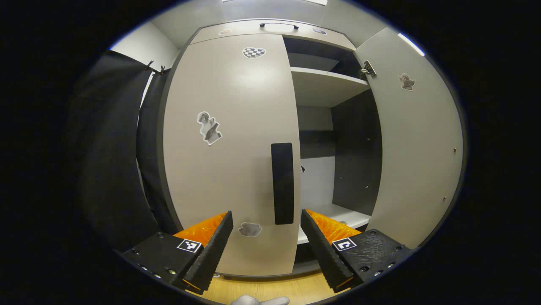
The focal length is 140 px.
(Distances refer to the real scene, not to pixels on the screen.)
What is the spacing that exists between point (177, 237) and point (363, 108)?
1.564ft

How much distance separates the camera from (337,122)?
18.29 inches

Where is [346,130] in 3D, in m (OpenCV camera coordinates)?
(0.275, -0.097, 0.415)

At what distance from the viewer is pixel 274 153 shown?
181 mm

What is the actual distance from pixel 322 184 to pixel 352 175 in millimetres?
151

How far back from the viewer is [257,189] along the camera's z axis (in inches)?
8.34

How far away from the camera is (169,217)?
325 millimetres

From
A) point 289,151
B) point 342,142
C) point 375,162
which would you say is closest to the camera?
point 289,151

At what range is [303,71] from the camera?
0.754 feet

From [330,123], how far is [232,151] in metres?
0.46

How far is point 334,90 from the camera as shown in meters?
0.32

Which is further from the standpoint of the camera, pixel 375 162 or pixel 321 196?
pixel 321 196

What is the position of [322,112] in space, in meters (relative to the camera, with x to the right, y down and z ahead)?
(0.218, -0.195, 0.500)

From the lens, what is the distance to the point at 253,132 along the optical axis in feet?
0.68

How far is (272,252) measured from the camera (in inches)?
8.86

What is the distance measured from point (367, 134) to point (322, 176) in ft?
0.89

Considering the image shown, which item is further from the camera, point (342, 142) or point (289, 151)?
point (342, 142)

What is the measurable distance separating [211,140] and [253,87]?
12.1cm

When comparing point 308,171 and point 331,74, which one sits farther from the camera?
point 308,171

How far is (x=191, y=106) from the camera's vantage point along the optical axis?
0.19 m

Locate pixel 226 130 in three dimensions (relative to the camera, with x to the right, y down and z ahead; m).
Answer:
(-0.066, -0.043, 0.202)

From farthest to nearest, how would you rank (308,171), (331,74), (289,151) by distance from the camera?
(308,171)
(331,74)
(289,151)

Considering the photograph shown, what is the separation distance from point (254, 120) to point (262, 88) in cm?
6.9
